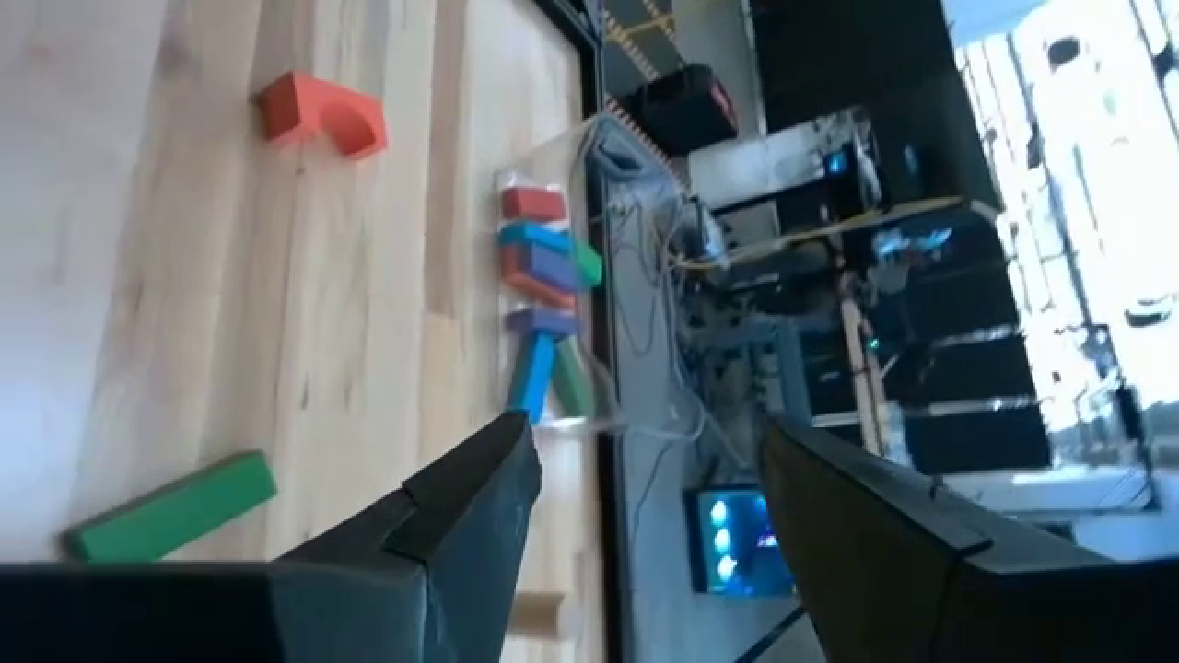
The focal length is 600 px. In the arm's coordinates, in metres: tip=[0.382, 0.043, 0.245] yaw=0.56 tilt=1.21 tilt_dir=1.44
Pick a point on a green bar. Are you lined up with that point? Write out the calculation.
Green bar: at (133, 535)
Spot straight below the gripper: (66, 525)
Error right in the image ≈ 0.018 m
Error up in the image ≈ -0.003 m
Image right, in the arm's axes = (cos(yaw), sin(yaw)) = (cos(0.56), sin(0.56)) = (0.847, 0.531)
Image up, in the arm's axes = (-sin(yaw), cos(yaw)) = (-0.531, 0.847)
Move = error right * image right + error up * image up = 0.018 * (0.847, 0.531) + (-0.003) * (-0.531, 0.847) = (0.017, 0.007) m
Target = tip + move = (0.382, 0.043) + (0.017, 0.007) = (0.399, 0.050) m
Length of the move = sqrt(0.017^2 + 0.007^2) = 0.018 m
Lined up (within 0.02 m)? 0.018 < 0.02, so yes
